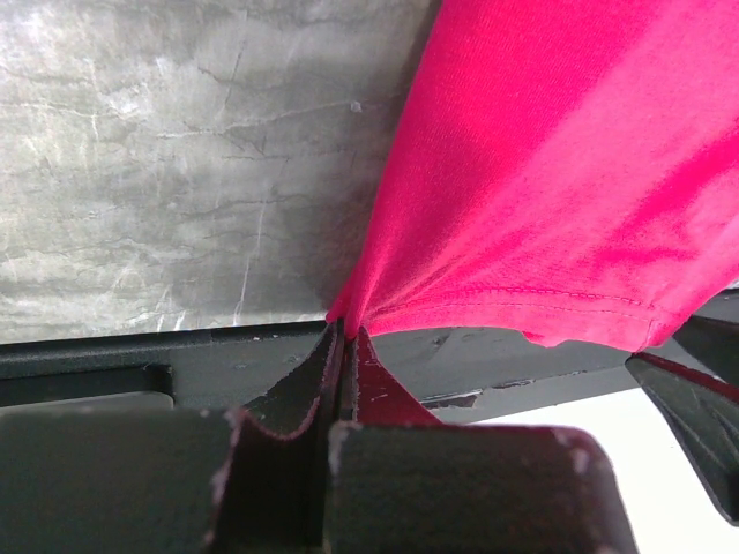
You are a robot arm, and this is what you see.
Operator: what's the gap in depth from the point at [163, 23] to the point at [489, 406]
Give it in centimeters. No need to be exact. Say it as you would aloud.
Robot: twenty centimetres
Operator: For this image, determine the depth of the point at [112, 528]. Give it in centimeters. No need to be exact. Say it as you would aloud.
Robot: three centimetres
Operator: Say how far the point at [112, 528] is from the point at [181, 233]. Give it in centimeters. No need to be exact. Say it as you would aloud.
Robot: nine centimetres
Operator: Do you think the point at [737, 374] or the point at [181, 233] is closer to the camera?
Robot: the point at [181, 233]
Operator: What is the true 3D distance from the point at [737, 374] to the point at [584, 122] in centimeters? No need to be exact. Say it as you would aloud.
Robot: eighteen centimetres
